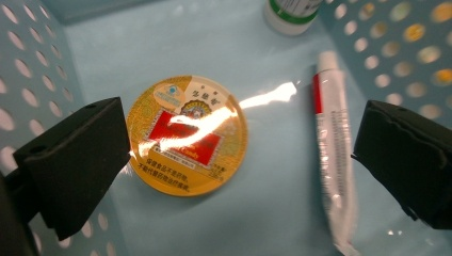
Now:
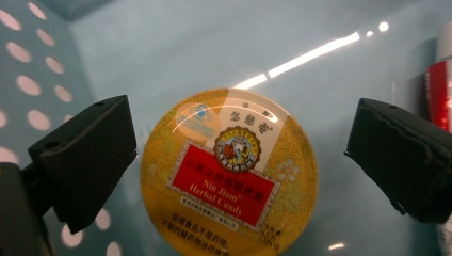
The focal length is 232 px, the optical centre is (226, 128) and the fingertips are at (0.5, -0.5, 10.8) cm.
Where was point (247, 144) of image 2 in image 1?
[203, 111]
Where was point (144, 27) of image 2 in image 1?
[127, 36]
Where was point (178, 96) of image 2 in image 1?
[156, 79]
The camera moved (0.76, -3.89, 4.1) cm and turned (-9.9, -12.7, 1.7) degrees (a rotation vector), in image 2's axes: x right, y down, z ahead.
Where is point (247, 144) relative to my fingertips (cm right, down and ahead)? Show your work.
In image 1: (203, 111)
Lens distortion: small
Without the rotation = (203, 111) rotated by (9.9, 12.7, -1.7) degrees = (254, 69)
Parallax in y = 69 - 144 = -75 px
Pixels from centre = 69 - 128 = -59 px
Depth = (focal length · move down - pixels from centre · move ahead) / parallax = (232 · (-3.89) - (-59) · 4.1) / (-75) = (-902.48 - (-241.9)) / (-75) = -660.58 / (-75) = 8.8 cm
Right of the camera = (x - centre x) · depth / focal length = (247 - 226) · 8.8 / 232 = 0.8 cm
Down from the camera = (y - centre y) · depth / focal length = (144 - 128) · 8.8 / 232 = 0.6 cm
From the fingertips = (right, down, depth) - fingertips = (0.8, 0.6, 8.8) - (0.5, -0.5, 10.8) = (0.3, 1.1, -2.0) cm
Between the fingers? yes
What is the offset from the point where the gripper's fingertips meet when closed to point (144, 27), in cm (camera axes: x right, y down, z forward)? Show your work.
In image 1: (127, 36)
Lens distortion: small
Without the rotation = (127, 36) rotated by (9.9, 12.7, -1.7) degrees = (175, -3)
Parallax in x = 175 - 144 = 31 px
Pixels from centre = 175 - 226 = -51 px
Depth = (focal length · move right - pixels from centre · move ahead) / parallax = (232 · 0.76 - (-51) · 4.1) / 31 = (176.32 - (-209.1)) / 31 = 385.42 / 31 = 12.4 cm
Right of the camera = (x - centre x) · depth / focal length = (144 - 226) · 12.4 / 232 = -4.4 cm
Down from the camera = (y - centre y) · depth / focal length = (27 - 128) · 12.4 / 232 = -5.4 cm
From the fingertips = (right, down, depth) - fingertips = (-4.4, -5.4, 12.4) - (0.5, -0.5, 10.8) = (-4.9, -4.9, 1.6) cm
Between the fingers? no
